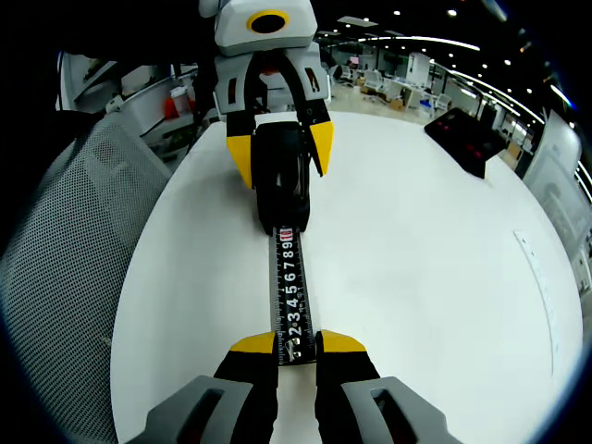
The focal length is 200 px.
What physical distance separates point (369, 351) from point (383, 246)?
0.313 ft

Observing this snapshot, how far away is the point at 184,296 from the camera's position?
0.141 m

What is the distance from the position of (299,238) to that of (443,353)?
16.2 centimetres

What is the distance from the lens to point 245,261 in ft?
0.538

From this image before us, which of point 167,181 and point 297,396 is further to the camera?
point 167,181

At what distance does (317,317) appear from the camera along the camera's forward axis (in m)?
0.134

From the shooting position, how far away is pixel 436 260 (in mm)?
158

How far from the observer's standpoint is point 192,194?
0.734ft

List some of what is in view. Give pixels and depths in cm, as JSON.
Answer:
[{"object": "blade", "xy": [289, 288], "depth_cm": 13.6}]

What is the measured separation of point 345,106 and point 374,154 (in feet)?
10.023

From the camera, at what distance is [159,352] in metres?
0.108

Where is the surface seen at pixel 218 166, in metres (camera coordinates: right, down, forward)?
(-0.119, -0.104, 0.264)

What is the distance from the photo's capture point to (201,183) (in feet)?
0.783

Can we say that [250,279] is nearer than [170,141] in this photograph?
Yes

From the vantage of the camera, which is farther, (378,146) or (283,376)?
(378,146)

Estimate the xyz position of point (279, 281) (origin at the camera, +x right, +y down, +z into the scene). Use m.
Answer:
(-0.013, 0.034, 0.139)

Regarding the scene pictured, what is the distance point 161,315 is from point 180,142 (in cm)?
145.1

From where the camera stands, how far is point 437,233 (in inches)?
7.03
